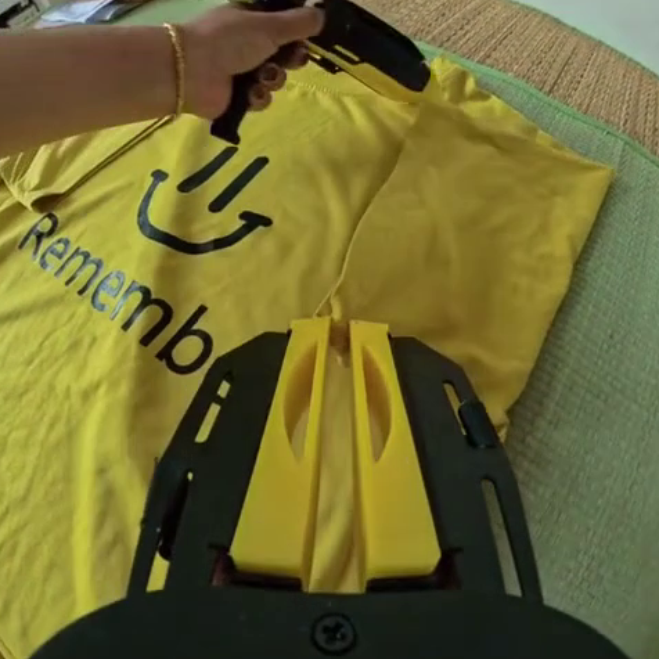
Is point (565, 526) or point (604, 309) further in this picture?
point (604, 309)

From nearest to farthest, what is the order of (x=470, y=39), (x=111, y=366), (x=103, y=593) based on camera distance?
(x=103, y=593)
(x=111, y=366)
(x=470, y=39)

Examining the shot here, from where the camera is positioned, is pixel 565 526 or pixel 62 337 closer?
pixel 565 526

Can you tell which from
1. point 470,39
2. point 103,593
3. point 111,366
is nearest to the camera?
point 103,593

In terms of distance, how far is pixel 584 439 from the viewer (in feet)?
0.89

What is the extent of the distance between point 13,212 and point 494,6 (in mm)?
868

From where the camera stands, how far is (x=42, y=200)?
392 mm

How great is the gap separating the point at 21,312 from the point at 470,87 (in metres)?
0.59

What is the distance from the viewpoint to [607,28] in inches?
19.48

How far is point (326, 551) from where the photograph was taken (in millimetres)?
234

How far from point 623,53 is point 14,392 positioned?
1.07m

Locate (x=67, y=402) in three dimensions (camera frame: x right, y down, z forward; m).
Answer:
(-0.228, 0.062, 0.291)

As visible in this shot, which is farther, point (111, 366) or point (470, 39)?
point (470, 39)

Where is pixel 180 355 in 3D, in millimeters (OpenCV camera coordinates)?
(-122, 21, 304)

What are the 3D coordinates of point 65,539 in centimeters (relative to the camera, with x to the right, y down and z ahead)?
(-21.1, 16.6, 24.2)

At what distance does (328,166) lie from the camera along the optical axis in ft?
1.27

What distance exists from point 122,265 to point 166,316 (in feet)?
0.27

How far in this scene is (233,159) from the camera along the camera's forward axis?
15.56 inches

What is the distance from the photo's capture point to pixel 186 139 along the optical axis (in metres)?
0.41

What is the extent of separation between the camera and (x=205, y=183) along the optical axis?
38.2 cm

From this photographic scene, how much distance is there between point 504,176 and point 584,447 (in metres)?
0.28

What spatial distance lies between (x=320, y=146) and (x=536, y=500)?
398mm

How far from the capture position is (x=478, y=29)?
511mm
